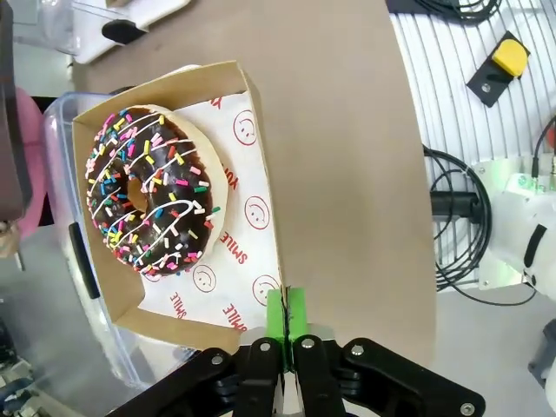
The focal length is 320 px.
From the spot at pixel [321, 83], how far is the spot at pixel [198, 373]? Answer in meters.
~0.381 m
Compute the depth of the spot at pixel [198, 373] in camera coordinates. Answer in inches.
~3.6 in
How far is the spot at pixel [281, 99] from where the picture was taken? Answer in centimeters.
~40.8 cm
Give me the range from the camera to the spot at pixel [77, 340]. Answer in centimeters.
~204.5 cm
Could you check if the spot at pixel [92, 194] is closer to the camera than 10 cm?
no
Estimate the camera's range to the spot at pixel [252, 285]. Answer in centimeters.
~17.4 cm
